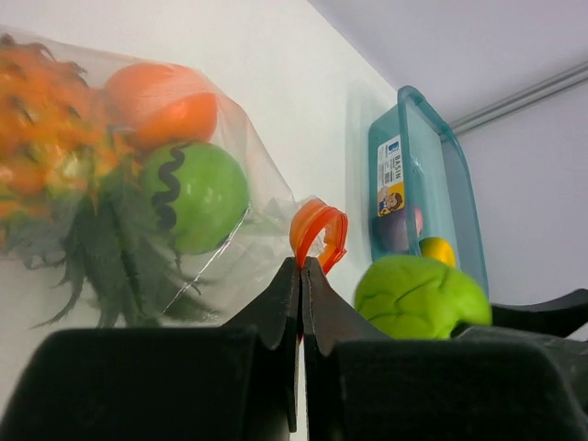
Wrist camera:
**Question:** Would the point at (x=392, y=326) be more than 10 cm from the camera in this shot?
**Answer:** Yep.

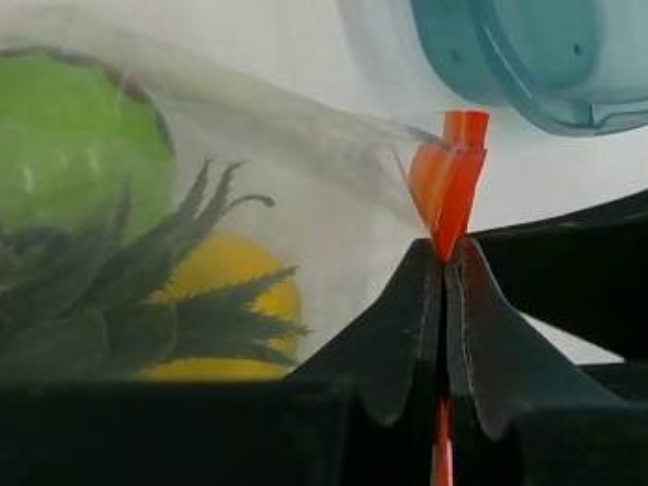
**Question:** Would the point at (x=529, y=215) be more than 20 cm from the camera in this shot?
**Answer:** Yep.

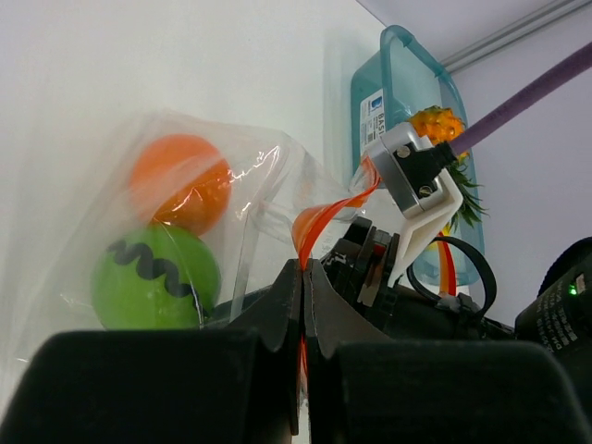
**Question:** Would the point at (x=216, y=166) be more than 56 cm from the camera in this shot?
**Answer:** Nope.

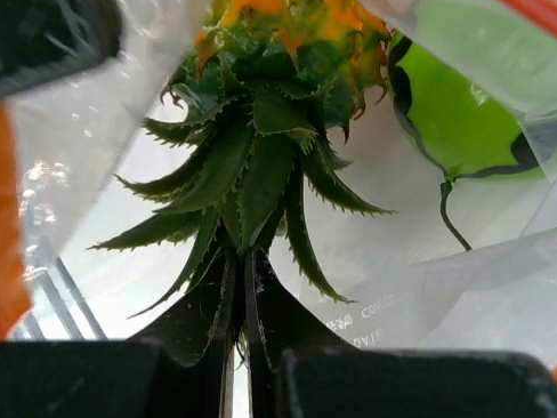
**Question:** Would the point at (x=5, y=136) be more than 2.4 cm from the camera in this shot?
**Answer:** Yep.

